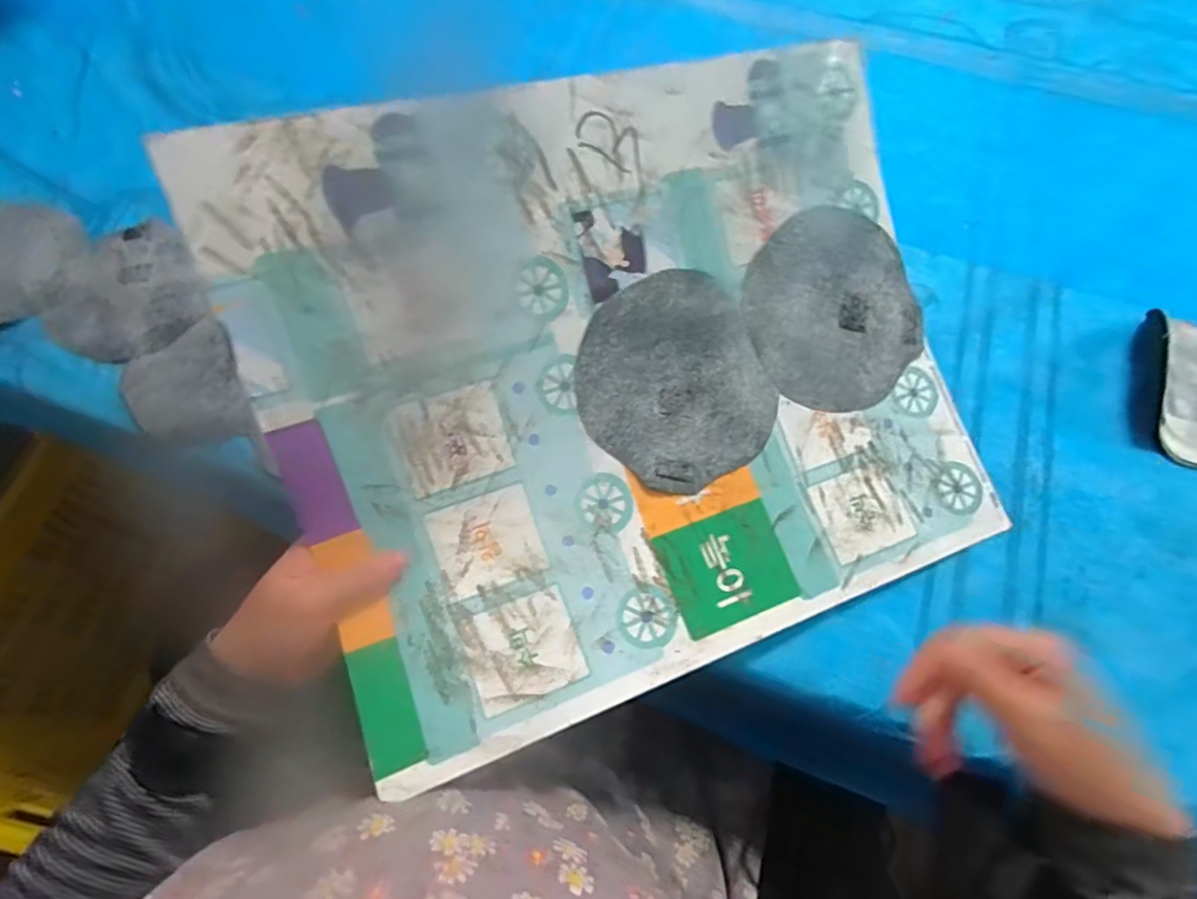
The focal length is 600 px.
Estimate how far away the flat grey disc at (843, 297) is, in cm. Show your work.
Endpoints: (832, 206), (832, 412)
Real size: about 15.6 cm
Apparent size = 412 - 206 = 206 px
Depth = focal length * real size / apparent size = 600 * 15.6 / 206 = 45.4 cm
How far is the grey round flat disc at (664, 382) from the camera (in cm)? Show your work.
Endpoints: (626, 287), (715, 481)
Real size: about 15.1 cm
Apparent size = sqrt((715 - 626)^2 + (481 - 287)^2) = 213 px
Depth = focal length * real size / apparent size = 600 * 15.1 / 213 = 42.5 cm
